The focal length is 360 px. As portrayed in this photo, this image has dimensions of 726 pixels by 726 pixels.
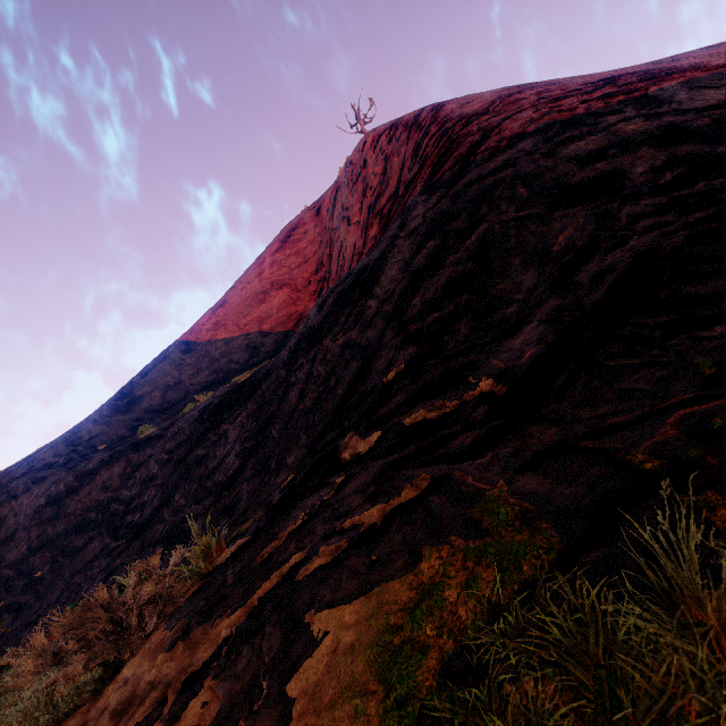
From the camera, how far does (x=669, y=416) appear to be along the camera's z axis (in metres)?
1.40

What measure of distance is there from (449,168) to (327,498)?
5.10 m

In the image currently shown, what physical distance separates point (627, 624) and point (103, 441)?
611 inches

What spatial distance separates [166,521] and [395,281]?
20.7ft

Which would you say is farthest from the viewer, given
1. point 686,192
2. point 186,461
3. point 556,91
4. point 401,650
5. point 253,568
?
point 186,461

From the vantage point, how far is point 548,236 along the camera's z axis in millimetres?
3496

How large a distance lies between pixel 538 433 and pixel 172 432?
10.7 metres

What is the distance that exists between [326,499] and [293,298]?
11442 millimetres

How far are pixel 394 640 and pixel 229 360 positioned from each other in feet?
44.1

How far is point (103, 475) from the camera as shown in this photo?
34.5ft

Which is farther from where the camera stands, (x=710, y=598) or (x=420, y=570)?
(x=420, y=570)

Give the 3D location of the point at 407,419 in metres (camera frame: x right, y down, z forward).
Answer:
(0.35, 0.44, 2.86)

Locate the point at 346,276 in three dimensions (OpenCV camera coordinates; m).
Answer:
(-0.30, -1.56, 6.52)

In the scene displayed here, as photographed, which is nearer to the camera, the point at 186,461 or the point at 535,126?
the point at 535,126

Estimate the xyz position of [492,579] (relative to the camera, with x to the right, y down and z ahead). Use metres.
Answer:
(0.45, 0.75, 1.26)

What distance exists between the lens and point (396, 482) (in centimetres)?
219

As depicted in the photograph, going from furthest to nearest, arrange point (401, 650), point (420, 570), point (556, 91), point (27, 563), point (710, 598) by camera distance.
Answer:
point (27, 563) → point (556, 91) → point (420, 570) → point (401, 650) → point (710, 598)

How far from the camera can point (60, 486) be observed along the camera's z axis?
424 inches

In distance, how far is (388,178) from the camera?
30.8 ft

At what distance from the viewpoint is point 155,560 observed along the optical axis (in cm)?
359

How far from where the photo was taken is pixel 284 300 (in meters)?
13.6

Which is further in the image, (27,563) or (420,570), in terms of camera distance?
(27,563)

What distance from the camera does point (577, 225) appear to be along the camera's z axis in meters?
3.38
